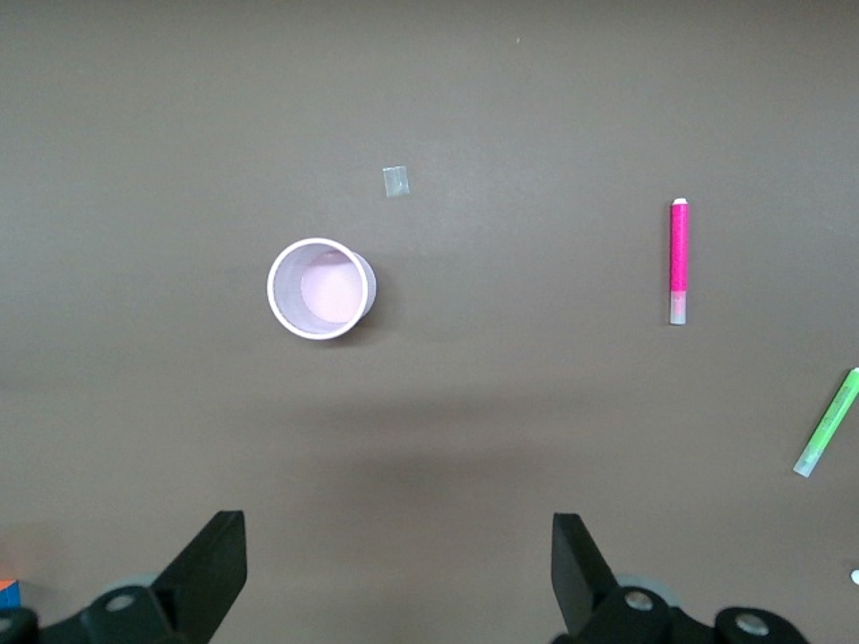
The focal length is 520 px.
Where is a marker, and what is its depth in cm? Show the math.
Position in the image: (681, 262)
Opposite edges: (676, 325), (680, 199)
Size in pixels = √((680 - 676)² + (325 - 199)²) = 126 px
True size ≈ 12.9 cm
Distance = focal length · true size / size in pixels = 520 · 12.9 / 126 = 53.2 cm
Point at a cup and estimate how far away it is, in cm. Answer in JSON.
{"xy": [275, 287], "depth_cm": 46.3}
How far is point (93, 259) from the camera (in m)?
0.543
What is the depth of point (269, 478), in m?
0.570
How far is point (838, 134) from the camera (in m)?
0.521
